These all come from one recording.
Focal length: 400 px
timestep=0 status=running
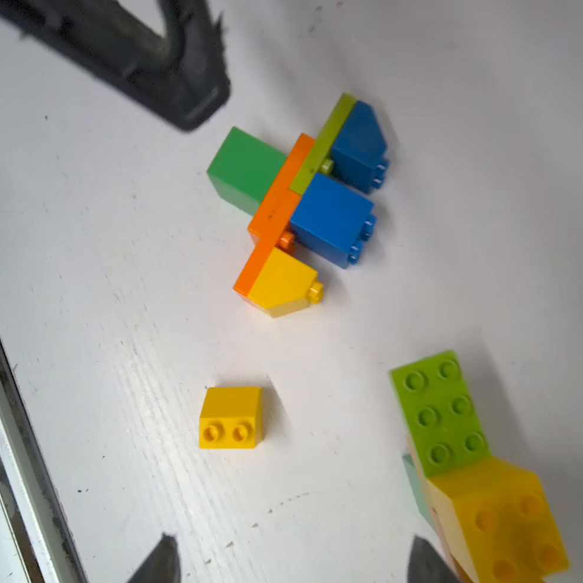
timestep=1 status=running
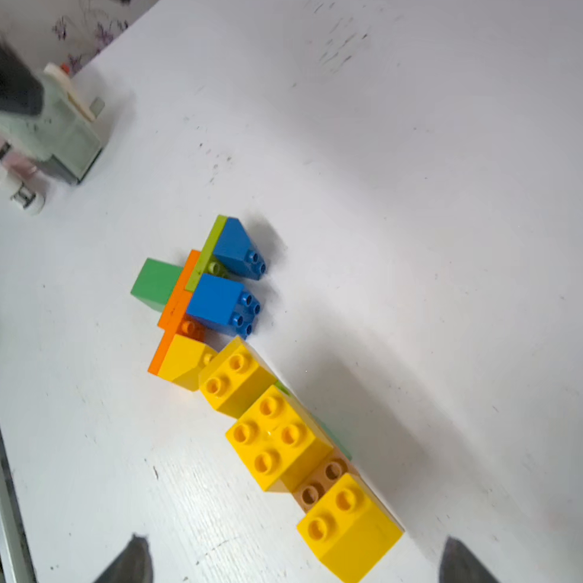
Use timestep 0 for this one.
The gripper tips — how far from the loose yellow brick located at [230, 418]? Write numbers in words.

one hundred twenty-nine millimetres

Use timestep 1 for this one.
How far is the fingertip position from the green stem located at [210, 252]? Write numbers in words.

two hundred forty-seven millimetres

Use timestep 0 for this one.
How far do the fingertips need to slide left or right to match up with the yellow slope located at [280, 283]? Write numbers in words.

left: four millimetres

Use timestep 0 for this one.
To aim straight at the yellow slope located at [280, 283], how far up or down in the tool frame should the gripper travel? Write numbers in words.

up: twelve millimetres

